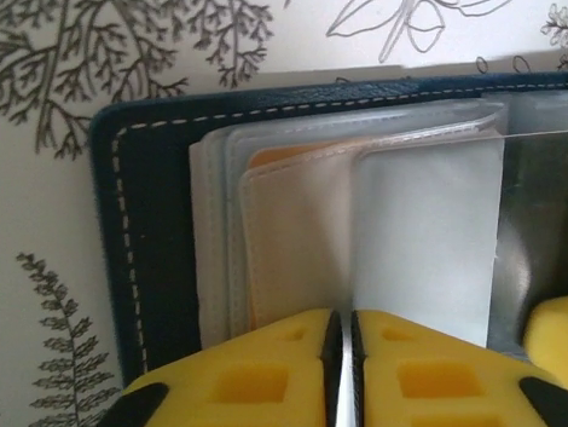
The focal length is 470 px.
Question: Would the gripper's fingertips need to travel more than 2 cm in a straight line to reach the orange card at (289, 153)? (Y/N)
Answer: Y

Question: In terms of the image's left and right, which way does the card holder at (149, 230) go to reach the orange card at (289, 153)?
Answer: Right

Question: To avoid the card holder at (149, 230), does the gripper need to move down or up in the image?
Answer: Down

